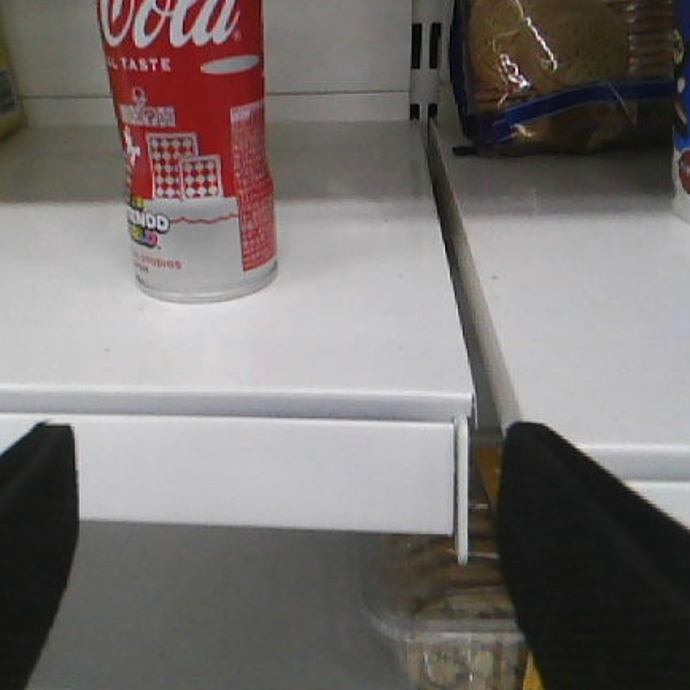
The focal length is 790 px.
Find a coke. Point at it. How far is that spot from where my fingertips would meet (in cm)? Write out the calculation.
Where the fingertips would meet: at (290, 478), depth: about 12.0 cm
Coke: at (186, 108), depth: about 24.2 cm
Forward = object depth - fingertip depth = 24.2 - 12.0 = 12.2 cm
Right of the fingertips: about -3.2 cm
Down from the fingertips: about -8.3 cm
Distance = sqrt(forward^2 + right^2 + down^2) = sqrt(12.2^2 + (-3.2)^2 + (-8.3)^2) = 15.1 cm
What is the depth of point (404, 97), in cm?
52.0
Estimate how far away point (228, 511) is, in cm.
21.2
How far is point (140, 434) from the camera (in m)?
0.212
